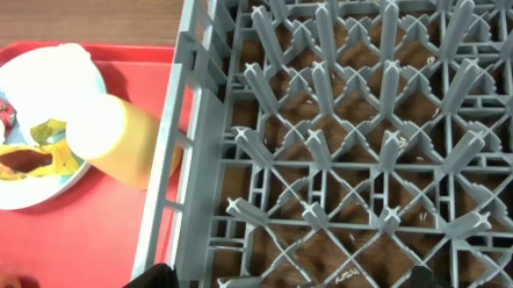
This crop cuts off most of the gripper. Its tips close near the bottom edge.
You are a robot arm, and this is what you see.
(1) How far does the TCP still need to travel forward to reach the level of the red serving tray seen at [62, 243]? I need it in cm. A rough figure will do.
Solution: 22 cm.
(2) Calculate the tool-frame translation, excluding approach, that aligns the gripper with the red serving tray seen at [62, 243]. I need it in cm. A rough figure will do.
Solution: Left 23 cm, down 17 cm.
